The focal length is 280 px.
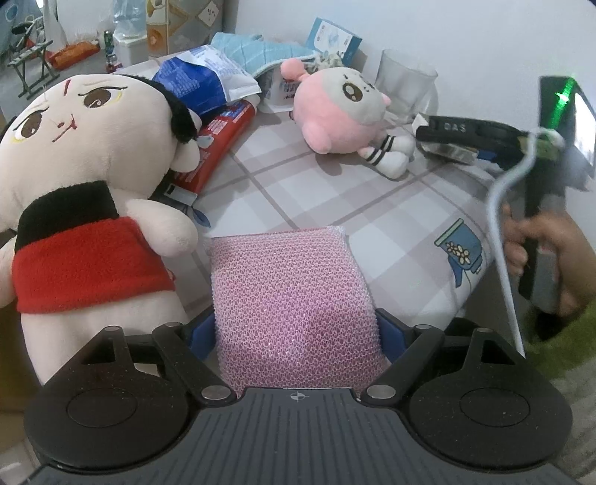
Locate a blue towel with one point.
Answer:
(257, 50)

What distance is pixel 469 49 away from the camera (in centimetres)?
23.0

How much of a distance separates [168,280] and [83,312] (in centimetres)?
4.6

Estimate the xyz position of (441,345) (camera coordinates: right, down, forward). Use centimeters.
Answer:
(4.8, 3.4, 8.1)

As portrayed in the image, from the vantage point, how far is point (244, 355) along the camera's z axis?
0.378 feet

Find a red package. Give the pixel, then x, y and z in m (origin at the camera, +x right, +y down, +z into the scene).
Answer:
[220,146], at (-0.067, -0.085, 0.221)

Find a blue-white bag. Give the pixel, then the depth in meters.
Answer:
[201,82], 0.207 meters

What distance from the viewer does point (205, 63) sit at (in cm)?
22.4

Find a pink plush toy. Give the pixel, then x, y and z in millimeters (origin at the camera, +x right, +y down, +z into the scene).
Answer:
[343, 108], at (36, -112, 207)

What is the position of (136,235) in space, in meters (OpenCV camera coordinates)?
(-0.075, -0.005, 0.113)

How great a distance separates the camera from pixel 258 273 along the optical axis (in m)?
0.134

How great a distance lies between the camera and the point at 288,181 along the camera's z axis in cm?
22.9

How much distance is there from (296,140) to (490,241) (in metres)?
0.212

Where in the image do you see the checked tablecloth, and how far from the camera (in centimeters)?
[335, 202], 22.4 centimeters

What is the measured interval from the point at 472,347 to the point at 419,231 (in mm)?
150

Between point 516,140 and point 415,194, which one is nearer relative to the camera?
point 516,140

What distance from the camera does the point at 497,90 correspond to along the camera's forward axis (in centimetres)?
23.4

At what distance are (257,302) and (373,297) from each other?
0.083 m

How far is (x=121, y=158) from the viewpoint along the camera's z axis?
11.4 cm

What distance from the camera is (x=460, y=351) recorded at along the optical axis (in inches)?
3.10

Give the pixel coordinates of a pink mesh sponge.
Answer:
[291, 299]

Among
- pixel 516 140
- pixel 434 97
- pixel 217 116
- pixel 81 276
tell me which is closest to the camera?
pixel 81 276

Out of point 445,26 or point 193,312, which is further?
point 445,26
